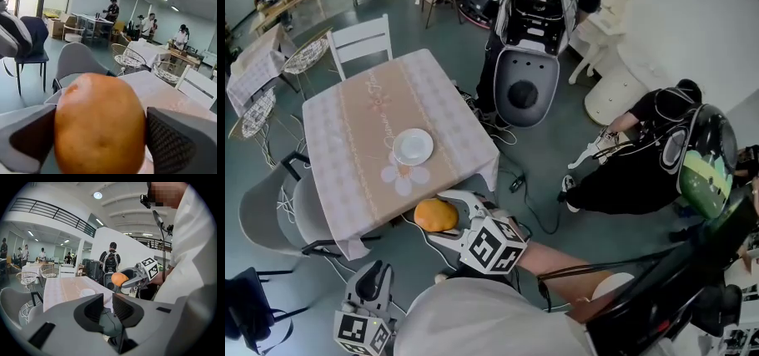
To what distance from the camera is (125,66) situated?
172.1cm

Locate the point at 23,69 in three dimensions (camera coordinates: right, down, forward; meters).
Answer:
(-1.313, -0.203, 1.721)

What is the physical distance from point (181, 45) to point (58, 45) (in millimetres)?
3751

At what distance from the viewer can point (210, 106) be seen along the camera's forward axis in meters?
0.908

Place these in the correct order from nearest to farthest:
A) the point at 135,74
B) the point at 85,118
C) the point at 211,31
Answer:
1. the point at 85,118
2. the point at 135,74
3. the point at 211,31

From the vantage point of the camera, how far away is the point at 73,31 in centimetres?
327.6

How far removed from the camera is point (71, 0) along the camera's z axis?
332.7 cm

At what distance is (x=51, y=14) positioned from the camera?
3332 millimetres

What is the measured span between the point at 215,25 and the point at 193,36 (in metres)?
1.116

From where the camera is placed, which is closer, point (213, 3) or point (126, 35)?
point (213, 3)

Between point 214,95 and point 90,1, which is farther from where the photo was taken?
point 90,1

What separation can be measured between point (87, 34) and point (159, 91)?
10.490ft

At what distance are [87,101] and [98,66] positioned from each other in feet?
3.428

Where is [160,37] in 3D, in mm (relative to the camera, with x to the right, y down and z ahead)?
(2708, -2364, 5746)

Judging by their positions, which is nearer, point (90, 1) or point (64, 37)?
point (64, 37)

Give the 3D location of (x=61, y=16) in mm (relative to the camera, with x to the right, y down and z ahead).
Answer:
(-1524, -2154, 3340)

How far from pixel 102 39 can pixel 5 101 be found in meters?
3.313

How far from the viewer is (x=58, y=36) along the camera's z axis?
3165 mm

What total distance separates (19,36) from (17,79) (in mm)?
1383

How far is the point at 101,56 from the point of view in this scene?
9.937ft

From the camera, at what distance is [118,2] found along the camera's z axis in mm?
4453

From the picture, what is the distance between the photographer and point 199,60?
342.8 cm

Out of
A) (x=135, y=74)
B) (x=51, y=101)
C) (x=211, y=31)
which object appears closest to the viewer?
(x=51, y=101)
